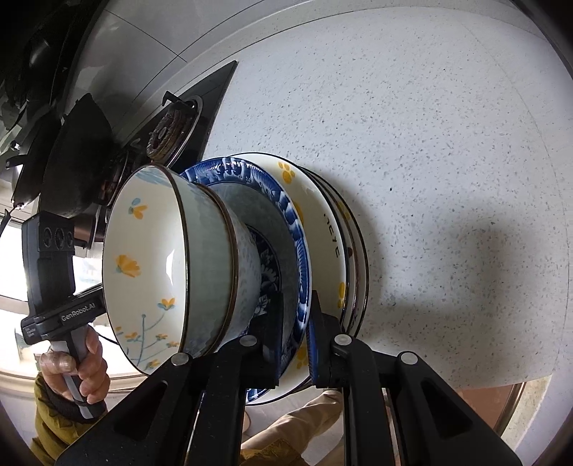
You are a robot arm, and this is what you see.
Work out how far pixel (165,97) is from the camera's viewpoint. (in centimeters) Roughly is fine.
37cm

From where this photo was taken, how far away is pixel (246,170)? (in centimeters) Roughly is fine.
15cm

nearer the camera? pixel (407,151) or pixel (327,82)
pixel (407,151)

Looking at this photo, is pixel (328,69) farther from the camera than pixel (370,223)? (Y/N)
Y

